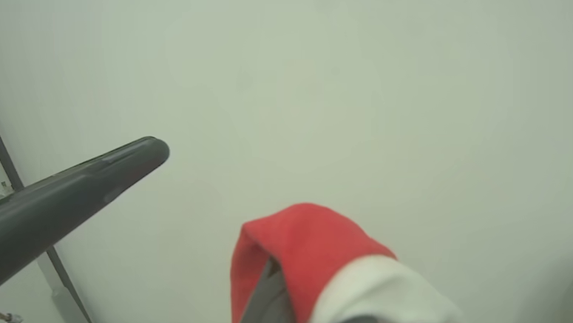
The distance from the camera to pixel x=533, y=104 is 43.0cm.
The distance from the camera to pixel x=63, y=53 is 70.7cm.
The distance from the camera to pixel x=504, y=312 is 51.4cm.
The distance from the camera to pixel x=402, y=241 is 55.2cm.
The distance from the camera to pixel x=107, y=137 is 73.0cm.
